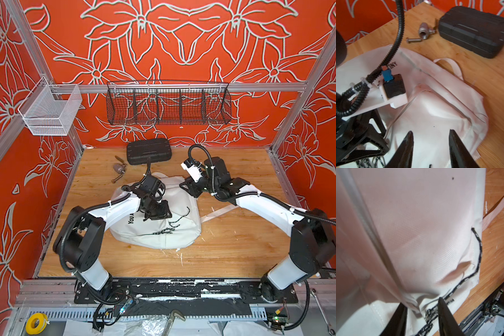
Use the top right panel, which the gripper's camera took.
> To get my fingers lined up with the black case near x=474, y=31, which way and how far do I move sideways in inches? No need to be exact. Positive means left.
-6
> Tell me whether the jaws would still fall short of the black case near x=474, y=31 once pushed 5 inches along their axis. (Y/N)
Y.
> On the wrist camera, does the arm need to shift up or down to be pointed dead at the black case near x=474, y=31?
up
